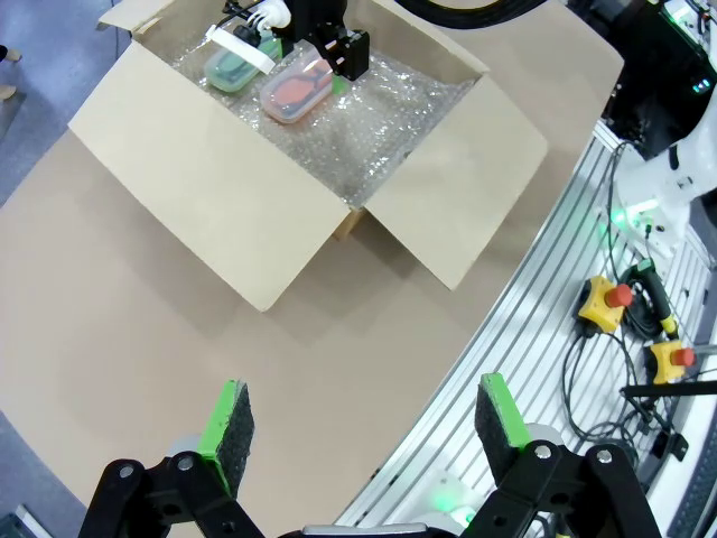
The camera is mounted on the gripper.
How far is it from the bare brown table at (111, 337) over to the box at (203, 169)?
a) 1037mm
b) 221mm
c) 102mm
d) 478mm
b
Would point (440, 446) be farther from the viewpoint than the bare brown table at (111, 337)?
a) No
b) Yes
b
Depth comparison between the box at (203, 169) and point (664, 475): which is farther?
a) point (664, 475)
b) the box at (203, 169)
a
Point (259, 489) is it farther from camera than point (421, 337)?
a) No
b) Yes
a
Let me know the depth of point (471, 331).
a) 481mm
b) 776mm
a
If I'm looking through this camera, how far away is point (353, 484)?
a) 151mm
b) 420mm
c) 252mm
b
